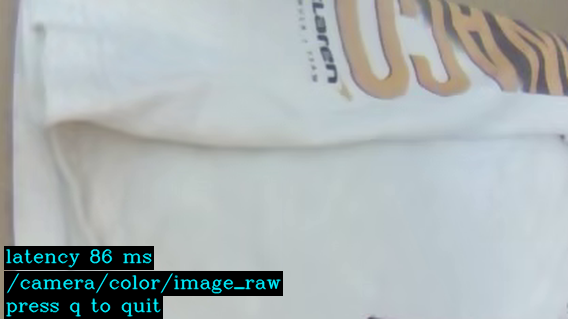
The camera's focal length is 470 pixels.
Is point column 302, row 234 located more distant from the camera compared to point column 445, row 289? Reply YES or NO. NO
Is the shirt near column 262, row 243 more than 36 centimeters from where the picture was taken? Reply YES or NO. NO
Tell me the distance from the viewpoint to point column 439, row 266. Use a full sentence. Point column 439, row 266 has a depth from the camera of 32 centimeters.
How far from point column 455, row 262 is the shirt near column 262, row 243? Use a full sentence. Point column 455, row 262 lies at a distance from the shirt near column 262, row 243 of about 16 centimeters.
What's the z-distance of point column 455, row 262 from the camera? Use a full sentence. The scene depth at point column 455, row 262 is 33 centimeters.
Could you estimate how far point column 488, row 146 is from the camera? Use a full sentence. Looking through the camera, point column 488, row 146 is about 36 centimeters away.
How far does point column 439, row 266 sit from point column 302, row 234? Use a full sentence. The segment joining point column 302, row 234 and point column 439, row 266 has a length of 12 centimeters.
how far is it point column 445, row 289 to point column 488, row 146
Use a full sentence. The estimated distance from point column 488, row 146 to point column 445, row 289 is 12 centimeters.
